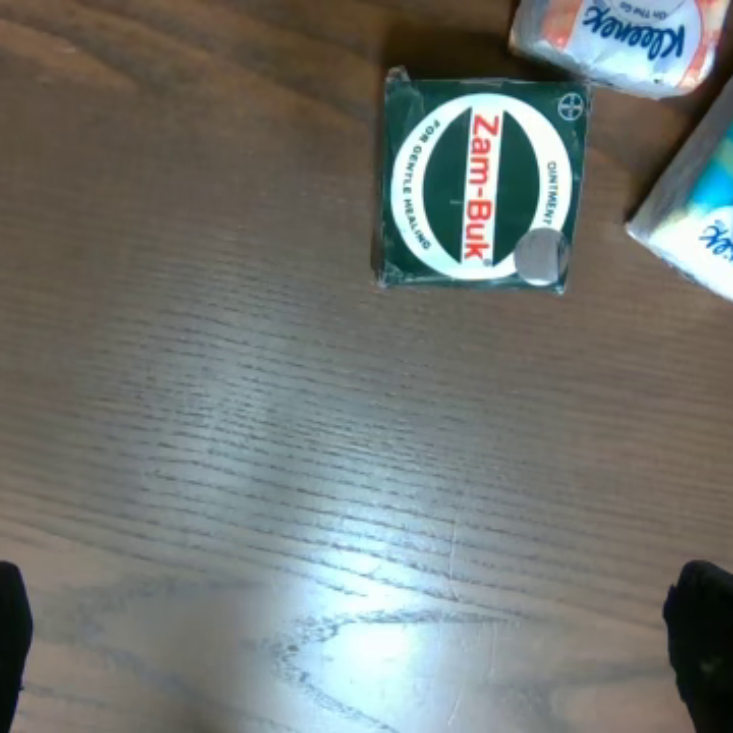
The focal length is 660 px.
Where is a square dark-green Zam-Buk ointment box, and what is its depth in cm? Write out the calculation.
Pixel: (483, 155)
Opposite edges: (480, 287), (488, 80)
Size in the image = sqrt((488 - 480)**2 + (287 - 80)**2) = 207 px
Real size ~ 6.1 cm
Distance from the camera = focal length * real size / size in the image = 660 * 6.1 / 207 = 19.4 cm
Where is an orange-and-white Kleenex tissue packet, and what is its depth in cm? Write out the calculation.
Pixel: (636, 43)
Opposite edges: (514, 48), (715, 48)
Size in the image = 715 - 514 = 201 px
Real size ~ 5.5 cm
Distance from the camera = focal length * real size / size in the image = 660 * 5.5 / 201 = 18.1 cm
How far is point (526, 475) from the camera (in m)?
0.253
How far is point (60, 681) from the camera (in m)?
0.287
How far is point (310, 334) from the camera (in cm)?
24.1
